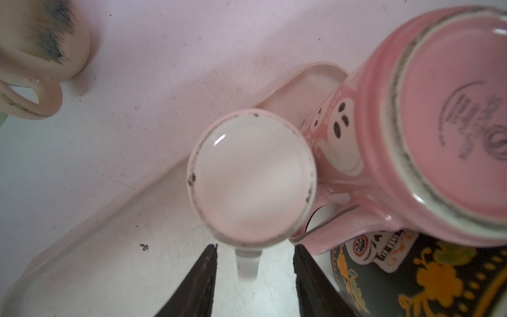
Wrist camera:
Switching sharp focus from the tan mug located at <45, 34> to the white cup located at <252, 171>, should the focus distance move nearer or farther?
nearer

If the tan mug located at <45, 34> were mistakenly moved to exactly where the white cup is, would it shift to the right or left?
right

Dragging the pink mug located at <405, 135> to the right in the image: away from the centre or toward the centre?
away from the centre

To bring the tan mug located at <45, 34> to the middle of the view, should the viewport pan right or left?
left

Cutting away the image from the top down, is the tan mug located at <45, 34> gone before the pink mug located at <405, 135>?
yes

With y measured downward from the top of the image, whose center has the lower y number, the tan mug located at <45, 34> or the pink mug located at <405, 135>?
the tan mug

